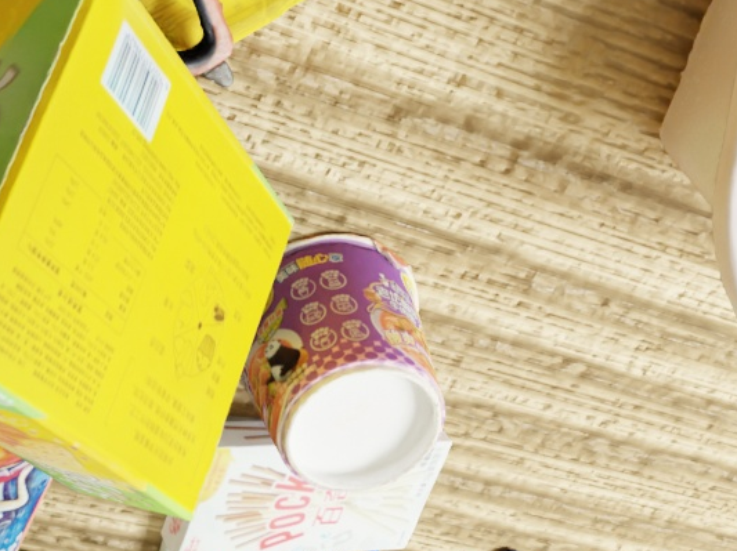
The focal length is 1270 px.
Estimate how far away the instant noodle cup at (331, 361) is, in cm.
65.3
